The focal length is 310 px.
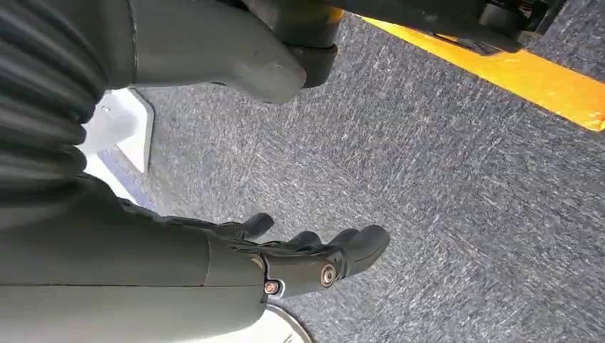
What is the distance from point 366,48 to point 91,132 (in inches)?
40.29

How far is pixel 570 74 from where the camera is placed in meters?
0.44

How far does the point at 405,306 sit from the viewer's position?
0.71m

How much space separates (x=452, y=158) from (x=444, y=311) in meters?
0.33

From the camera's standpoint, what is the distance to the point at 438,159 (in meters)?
0.58

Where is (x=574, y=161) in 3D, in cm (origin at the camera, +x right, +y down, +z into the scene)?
(41.1, -1.8, 46.2)

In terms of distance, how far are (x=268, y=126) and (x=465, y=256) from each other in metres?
0.55

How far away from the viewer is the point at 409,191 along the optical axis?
635 mm

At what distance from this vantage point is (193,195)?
114.3cm

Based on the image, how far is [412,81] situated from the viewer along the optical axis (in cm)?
57.7

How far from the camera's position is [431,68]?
0.55 meters

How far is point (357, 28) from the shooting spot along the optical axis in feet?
2.02

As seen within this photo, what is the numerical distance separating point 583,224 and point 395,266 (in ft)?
1.14

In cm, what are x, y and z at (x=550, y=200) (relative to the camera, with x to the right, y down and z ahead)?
(39.8, 4.3, 49.2)

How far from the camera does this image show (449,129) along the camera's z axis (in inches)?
21.95

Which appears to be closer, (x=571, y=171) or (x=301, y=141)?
(x=571, y=171)

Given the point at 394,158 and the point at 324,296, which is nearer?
the point at 394,158

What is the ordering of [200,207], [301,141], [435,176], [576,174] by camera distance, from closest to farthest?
1. [576,174]
2. [435,176]
3. [301,141]
4. [200,207]

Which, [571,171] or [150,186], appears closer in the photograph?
[571,171]

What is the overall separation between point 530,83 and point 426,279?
1.391 ft

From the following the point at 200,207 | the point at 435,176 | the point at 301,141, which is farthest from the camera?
the point at 200,207

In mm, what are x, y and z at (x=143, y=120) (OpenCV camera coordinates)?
(-625, -208, 1201)

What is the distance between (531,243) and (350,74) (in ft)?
1.50
